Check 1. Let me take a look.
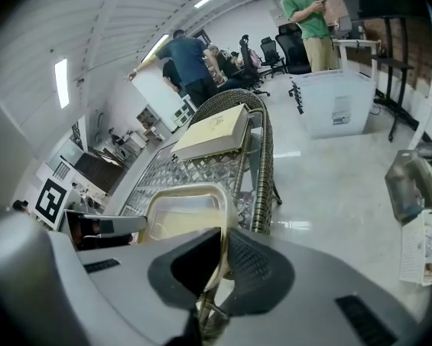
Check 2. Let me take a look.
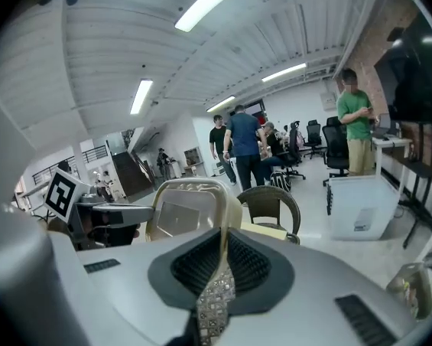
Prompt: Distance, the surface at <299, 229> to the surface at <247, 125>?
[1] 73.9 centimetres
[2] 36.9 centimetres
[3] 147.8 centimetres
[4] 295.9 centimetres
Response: [3] 147.8 centimetres

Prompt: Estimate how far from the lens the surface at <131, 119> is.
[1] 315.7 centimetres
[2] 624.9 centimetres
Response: [1] 315.7 centimetres

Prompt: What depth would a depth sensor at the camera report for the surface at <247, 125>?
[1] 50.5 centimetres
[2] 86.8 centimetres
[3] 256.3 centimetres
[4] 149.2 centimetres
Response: [4] 149.2 centimetres

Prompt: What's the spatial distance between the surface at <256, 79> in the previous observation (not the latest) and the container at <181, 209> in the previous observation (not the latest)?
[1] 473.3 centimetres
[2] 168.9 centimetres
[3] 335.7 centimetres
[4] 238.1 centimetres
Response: [4] 238.1 centimetres

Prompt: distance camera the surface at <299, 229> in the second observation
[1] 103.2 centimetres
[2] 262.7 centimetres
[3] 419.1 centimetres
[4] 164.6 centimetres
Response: [1] 103.2 centimetres

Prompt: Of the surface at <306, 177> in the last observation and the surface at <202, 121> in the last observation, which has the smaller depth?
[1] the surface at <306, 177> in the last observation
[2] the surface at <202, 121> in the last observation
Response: [1] the surface at <306, 177> in the last observation

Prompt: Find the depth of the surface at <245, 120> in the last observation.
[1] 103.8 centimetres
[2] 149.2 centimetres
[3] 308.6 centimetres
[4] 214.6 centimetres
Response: [2] 149.2 centimetres

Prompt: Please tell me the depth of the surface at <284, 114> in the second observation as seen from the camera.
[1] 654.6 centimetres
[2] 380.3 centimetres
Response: [2] 380.3 centimetres

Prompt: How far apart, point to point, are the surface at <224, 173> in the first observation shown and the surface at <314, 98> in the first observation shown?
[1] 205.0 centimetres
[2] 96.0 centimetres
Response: [2] 96.0 centimetres

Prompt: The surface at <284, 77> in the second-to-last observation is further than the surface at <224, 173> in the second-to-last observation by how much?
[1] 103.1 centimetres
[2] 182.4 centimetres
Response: [2] 182.4 centimetres

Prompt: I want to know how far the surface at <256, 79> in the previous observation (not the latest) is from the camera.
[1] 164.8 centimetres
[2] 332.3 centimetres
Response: [1] 164.8 centimetres

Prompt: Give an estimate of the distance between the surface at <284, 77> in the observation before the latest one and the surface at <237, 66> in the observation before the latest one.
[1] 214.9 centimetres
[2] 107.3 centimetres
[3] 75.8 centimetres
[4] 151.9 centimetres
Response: [4] 151.9 centimetres

